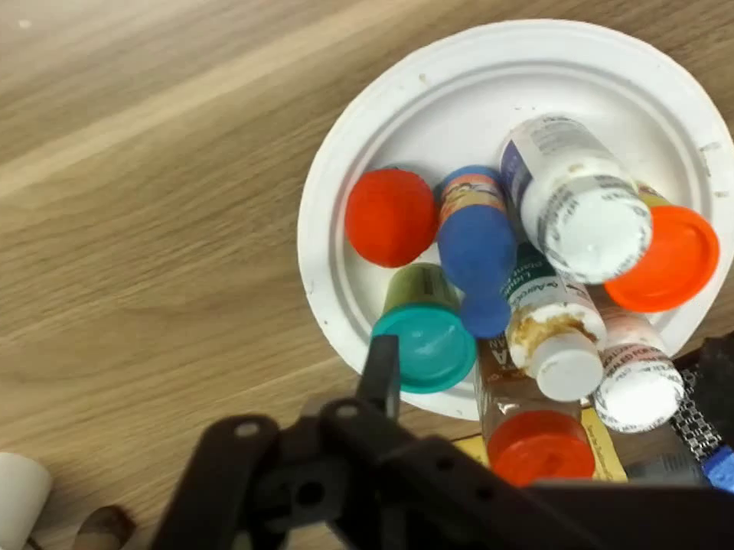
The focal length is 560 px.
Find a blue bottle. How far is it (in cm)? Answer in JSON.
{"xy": [480, 237], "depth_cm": 22.3}
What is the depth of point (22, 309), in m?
0.302
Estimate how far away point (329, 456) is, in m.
0.110
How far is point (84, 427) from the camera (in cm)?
34.7
